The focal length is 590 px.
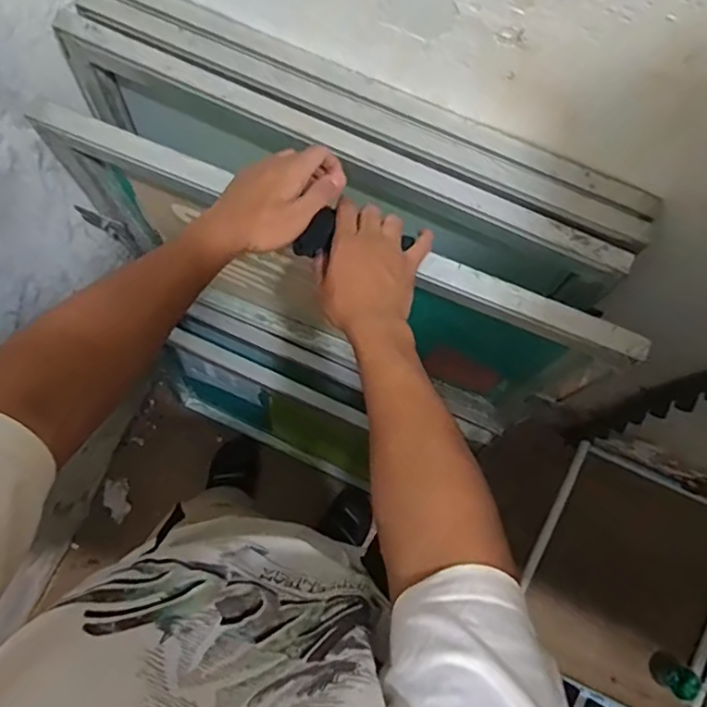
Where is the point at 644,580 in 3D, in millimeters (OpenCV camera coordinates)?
(681, 532, 1384)

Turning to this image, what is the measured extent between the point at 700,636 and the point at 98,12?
1.635 meters

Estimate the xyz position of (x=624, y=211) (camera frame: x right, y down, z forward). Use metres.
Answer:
(0.279, -0.146, 0.609)

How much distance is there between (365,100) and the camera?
2.108 feet

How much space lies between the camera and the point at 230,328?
1.033 metres

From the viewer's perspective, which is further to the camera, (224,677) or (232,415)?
(232,415)

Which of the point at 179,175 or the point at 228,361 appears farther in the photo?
the point at 228,361

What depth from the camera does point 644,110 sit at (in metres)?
0.525

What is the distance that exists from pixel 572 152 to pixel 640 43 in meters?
0.150

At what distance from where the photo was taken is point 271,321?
0.996m

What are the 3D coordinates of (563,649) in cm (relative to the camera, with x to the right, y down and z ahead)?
(48.9, 69.0, 137.9)

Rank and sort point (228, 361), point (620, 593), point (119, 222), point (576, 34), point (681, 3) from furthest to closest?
point (620, 593) → point (228, 361) → point (119, 222) → point (576, 34) → point (681, 3)

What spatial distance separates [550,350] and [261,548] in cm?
43.9

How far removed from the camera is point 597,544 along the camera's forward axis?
4.651 ft

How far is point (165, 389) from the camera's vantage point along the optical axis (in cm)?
145.0

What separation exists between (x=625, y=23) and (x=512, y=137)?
0.594 ft

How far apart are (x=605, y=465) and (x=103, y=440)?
3.933 feet

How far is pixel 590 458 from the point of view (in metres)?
1.431

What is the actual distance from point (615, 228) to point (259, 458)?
3.404 feet

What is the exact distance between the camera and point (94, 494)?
1375 millimetres

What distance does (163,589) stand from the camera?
15.51 inches

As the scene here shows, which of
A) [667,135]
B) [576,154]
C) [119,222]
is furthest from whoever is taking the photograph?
[119,222]

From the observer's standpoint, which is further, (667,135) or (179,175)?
(179,175)
